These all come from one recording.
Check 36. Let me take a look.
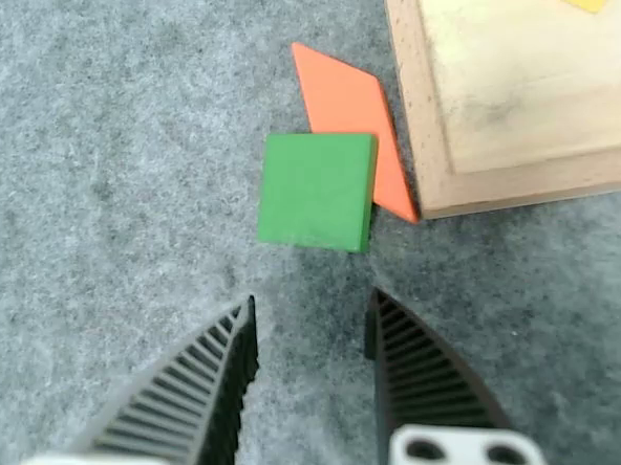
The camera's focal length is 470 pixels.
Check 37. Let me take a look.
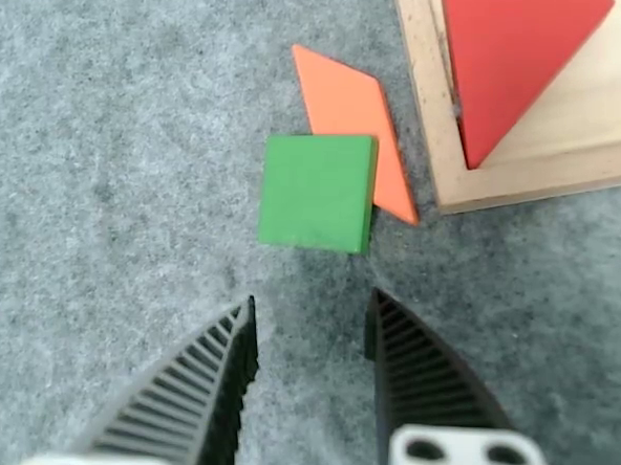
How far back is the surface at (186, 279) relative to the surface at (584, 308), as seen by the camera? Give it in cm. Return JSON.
{"answer_cm": 2.6}
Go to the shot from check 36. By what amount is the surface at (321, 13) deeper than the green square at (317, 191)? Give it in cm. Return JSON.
{"answer_cm": 2.7}
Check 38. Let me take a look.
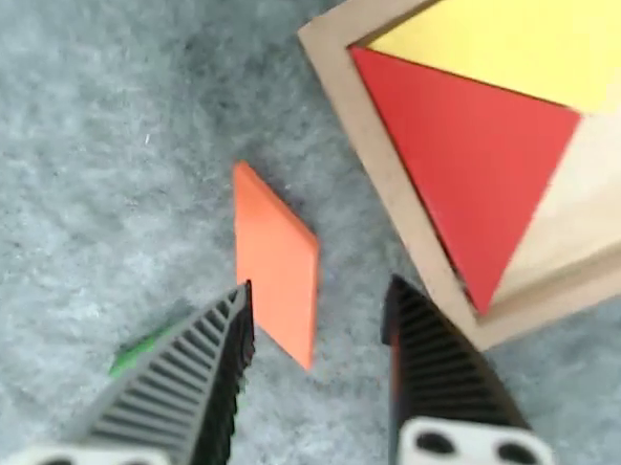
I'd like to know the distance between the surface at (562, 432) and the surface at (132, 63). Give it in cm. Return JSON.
{"answer_cm": 20.7}
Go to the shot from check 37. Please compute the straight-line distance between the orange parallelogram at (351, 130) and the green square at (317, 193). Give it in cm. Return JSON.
{"answer_cm": 2.5}
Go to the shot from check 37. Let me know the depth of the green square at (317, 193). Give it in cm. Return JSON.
{"answer_cm": 14.4}
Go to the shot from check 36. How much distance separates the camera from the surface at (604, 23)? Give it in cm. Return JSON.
{"answer_cm": 14.3}
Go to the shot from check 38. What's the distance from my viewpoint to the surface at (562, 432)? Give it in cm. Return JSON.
{"answer_cm": 19.2}
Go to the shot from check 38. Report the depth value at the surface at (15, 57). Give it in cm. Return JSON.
{"answer_cm": 13.5}
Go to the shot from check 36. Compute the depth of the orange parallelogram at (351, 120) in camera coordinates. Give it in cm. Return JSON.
{"answer_cm": 15.2}
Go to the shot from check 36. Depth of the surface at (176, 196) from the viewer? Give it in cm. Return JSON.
{"answer_cm": 16.5}
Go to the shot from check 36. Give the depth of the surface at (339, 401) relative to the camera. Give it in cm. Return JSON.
{"answer_cm": 13.8}
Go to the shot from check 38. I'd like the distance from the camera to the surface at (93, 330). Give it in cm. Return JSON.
{"answer_cm": 17.3}
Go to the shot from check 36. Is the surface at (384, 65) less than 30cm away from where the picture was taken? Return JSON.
{"answer": true}
